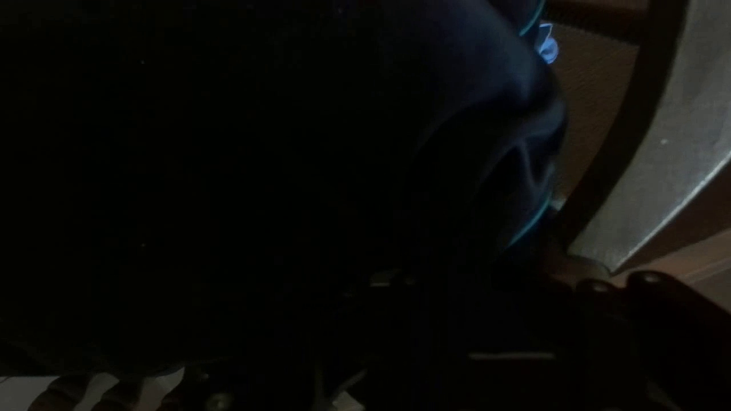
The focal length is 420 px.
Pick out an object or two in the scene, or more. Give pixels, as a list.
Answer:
- pillow (480,75)

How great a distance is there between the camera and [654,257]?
2.589ft

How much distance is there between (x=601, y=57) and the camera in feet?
2.332
